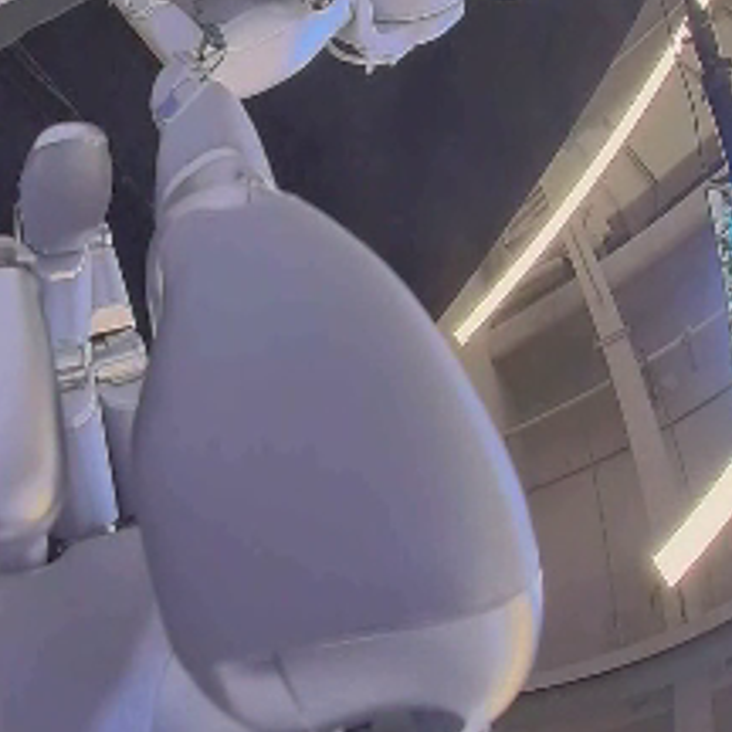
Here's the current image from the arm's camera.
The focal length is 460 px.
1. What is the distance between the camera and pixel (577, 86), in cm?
approx. 98.7 centimetres
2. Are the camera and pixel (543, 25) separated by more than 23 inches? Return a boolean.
true
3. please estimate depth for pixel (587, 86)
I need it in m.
approx. 0.992 metres
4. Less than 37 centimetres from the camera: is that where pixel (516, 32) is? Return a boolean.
false
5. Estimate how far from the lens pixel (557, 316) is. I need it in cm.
approx. 261.5 centimetres
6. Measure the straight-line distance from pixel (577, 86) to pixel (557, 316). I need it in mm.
approx. 1750 millimetres
